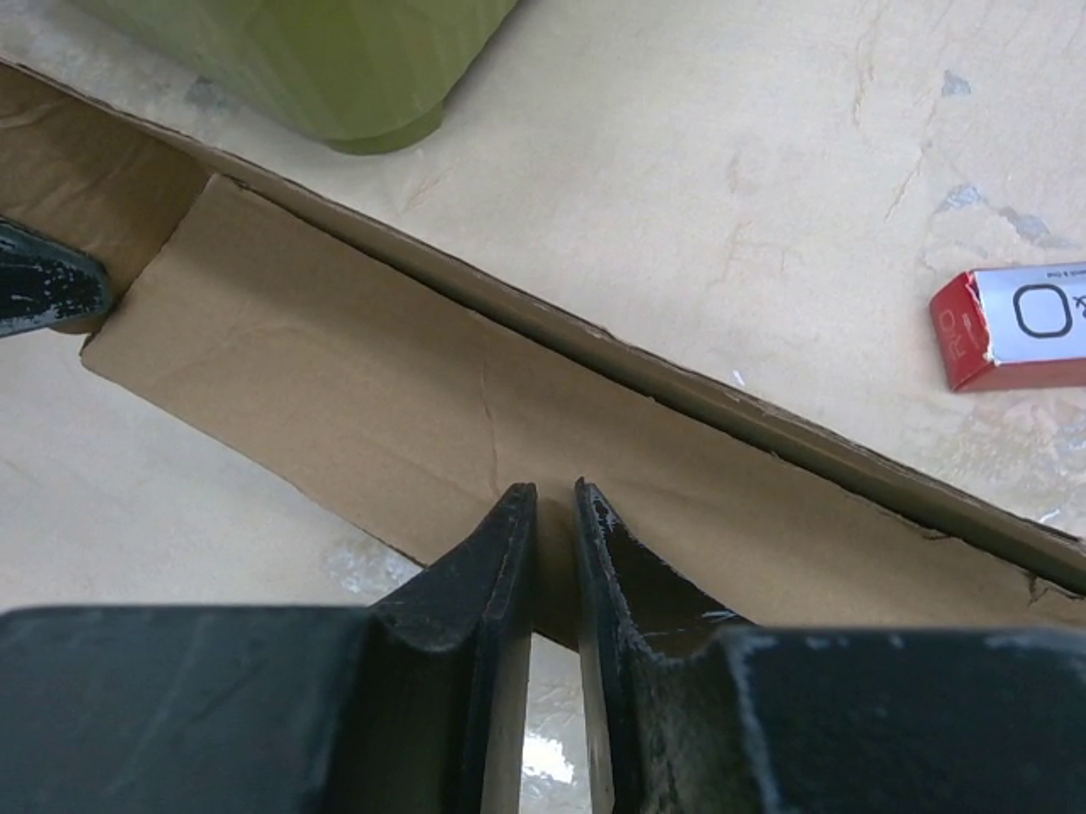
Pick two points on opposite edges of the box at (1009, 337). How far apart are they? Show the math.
Real size ~ 5.7 cm
Opposite edges: (1007, 268), (1012, 387)
Size in pixels = sqrt((1012 - 1007)**2 + (387 - 268)**2) = 119 px
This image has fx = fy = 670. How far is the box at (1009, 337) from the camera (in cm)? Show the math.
Distance from the camera = focal length * real size / size in pixels = 670 * 5.7 / 119 = 32.1 cm
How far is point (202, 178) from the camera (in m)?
0.164
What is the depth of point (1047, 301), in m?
0.298
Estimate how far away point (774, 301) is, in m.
0.347
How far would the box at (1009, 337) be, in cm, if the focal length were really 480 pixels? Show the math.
Distance from the camera = focal length * real size / size in pixels = 480 * 5.7 / 119 = 23.0 cm
